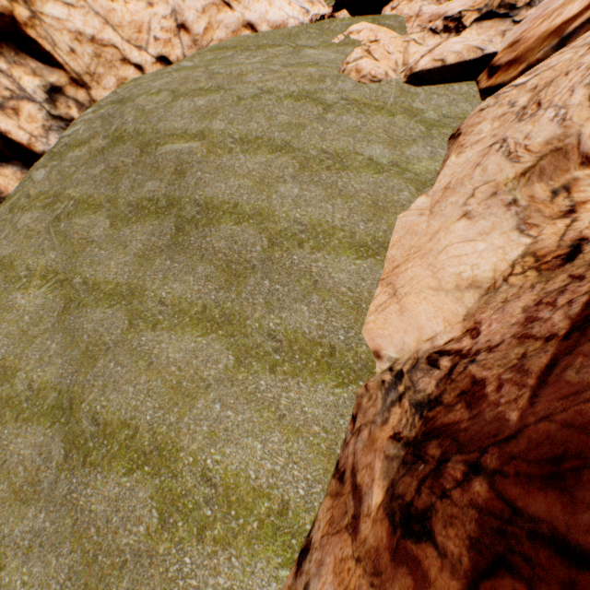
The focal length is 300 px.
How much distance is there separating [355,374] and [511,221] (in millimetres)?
4333

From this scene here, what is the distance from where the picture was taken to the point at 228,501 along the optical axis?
506cm

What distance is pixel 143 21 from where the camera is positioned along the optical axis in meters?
17.2

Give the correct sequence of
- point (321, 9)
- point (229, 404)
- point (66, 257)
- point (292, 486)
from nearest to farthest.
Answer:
point (292, 486)
point (229, 404)
point (66, 257)
point (321, 9)

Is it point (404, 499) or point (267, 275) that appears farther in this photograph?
point (267, 275)

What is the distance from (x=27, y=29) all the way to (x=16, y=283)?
12.9m

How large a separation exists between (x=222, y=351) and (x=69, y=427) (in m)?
3.93

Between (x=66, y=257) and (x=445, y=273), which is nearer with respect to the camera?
(x=445, y=273)

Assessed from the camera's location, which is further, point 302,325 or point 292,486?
point 302,325

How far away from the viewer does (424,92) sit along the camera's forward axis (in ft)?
35.3

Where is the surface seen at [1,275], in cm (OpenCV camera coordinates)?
(-1065, -72, 1070)

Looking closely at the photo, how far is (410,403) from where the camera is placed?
15.7 feet

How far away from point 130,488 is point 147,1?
80.0ft

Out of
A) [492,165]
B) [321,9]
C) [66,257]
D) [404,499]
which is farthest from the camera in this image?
[321,9]

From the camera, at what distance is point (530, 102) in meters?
6.97

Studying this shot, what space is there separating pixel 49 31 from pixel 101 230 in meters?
12.4

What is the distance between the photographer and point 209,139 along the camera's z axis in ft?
34.1

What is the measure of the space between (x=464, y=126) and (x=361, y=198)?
397cm

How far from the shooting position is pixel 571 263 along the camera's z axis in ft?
14.2

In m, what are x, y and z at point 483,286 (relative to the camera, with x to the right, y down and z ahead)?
(3.65, -0.17, 5.71)

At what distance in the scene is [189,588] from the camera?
178 inches

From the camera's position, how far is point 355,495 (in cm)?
441

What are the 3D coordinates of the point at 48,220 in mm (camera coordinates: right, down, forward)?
(-9646, -2903, 11539)
